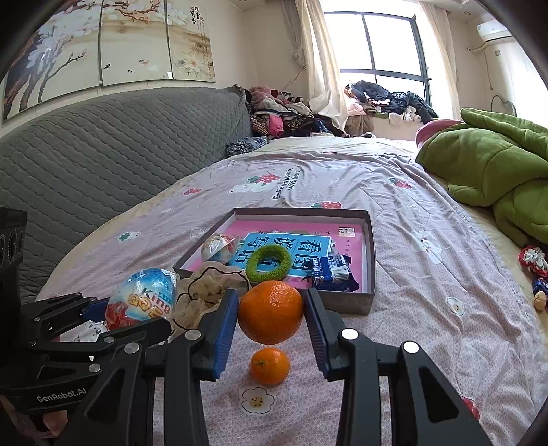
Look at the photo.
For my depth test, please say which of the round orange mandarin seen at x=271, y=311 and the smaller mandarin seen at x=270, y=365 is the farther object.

the smaller mandarin

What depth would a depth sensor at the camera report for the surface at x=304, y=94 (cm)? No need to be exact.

~216 cm

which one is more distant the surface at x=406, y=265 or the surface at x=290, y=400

the surface at x=406, y=265

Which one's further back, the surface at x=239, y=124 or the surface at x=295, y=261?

the surface at x=239, y=124

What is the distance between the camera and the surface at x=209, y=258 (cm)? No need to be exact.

~31 cm

